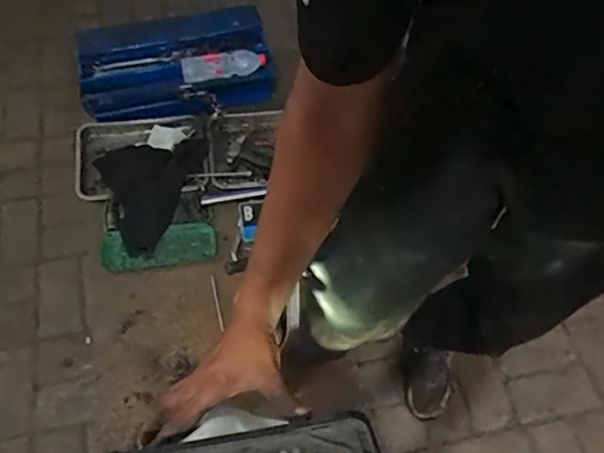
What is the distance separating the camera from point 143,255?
1.392 m

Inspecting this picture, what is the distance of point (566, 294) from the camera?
73.4 cm

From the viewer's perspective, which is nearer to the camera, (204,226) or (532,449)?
(532,449)

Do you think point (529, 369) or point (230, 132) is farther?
point (230, 132)

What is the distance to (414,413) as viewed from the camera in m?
1.215

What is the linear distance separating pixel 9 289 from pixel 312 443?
1072 millimetres

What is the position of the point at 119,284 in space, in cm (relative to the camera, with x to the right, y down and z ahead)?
(-45.6, 14.6, 134.5)

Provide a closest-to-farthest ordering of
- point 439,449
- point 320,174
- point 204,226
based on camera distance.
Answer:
point 320,174 < point 439,449 < point 204,226

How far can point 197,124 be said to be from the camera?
5.167 ft

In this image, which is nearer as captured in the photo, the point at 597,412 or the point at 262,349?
the point at 262,349

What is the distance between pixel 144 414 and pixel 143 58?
102.3 cm

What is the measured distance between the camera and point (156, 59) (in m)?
1.617

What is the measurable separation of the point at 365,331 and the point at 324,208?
0.237 metres

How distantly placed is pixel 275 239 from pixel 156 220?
0.944 m

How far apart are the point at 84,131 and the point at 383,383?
3.344 ft

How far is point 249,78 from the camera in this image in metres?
1.602

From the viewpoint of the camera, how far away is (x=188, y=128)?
158.9 centimetres

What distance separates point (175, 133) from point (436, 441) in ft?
3.575

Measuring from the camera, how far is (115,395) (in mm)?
1216

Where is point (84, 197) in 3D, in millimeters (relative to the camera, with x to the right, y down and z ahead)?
(-584, -77, 1443)

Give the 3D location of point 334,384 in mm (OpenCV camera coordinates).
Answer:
(75, 368, 1253)

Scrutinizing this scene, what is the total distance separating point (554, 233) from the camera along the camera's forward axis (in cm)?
65.2

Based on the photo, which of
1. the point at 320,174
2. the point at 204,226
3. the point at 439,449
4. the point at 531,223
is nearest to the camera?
the point at 320,174
